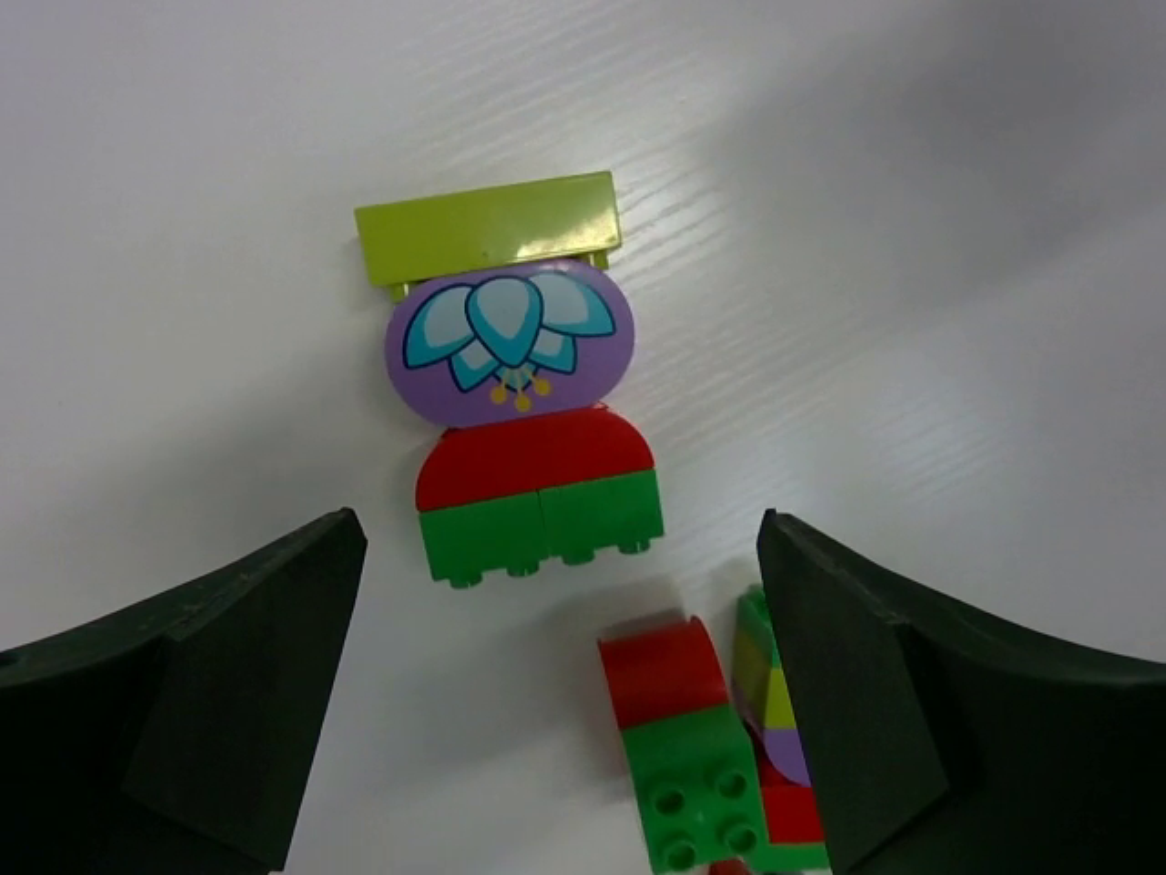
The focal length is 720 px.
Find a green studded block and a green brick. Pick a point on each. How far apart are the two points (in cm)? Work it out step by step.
Green studded block: at (613, 511), depth ~ 18.9 cm
Green brick: at (695, 766), depth ~ 17.8 cm
Gap across the image ~ 6.6 cm
Depth gap = 18.9 - 17.8 = 1.1 cm
Distance = sqrt(gap across the image**2 + depth gap**2) = sqrt(6.6**2 + 1.1**2) = 6.7 cm
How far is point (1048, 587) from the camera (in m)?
0.242
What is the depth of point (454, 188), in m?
0.200
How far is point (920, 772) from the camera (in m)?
0.078
